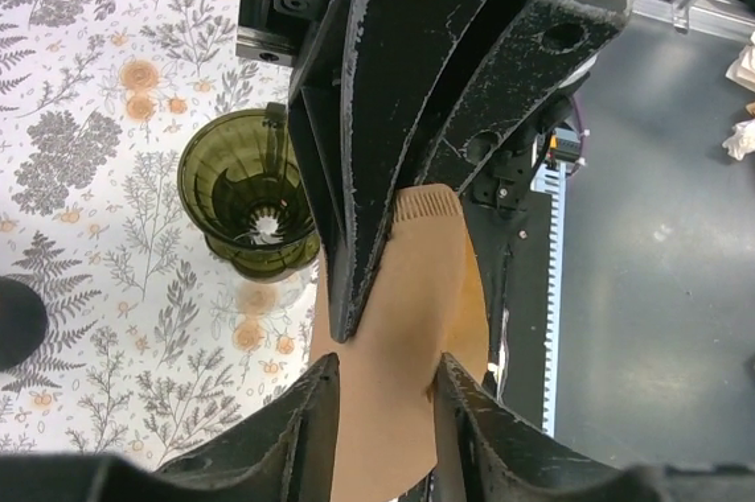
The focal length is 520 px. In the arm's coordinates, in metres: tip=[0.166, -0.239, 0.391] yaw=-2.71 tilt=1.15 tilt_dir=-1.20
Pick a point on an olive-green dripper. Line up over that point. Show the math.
Olive-green dripper: at (241, 188)
Going straight down, the gripper lands at: (380, 372)
Offset right in the picture: about -0.082 m
Offset up in the picture: about 0.169 m
Picture right, in the arm's axes = (cos(yaw), sin(yaw)) = (cos(-2.71), sin(-2.71)) = (-0.908, -0.418)
Picture up, in the arm's axes = (-sin(yaw), cos(yaw)) = (0.418, -0.908)
Move = offset right * picture right + offset up * picture up = -0.082 * (-0.908, -0.418) + 0.169 * (0.418, -0.908) = (0.145, -0.119) m
New position = tip + move = (0.166, -0.239) + (0.145, -0.119) = (0.311, -0.358) m
Length of the move = sqrt(0.145^2 + (-0.119)^2) = 0.188 m
Already lined up (within 0.02 m)? 0.188 >= 0.02, so no
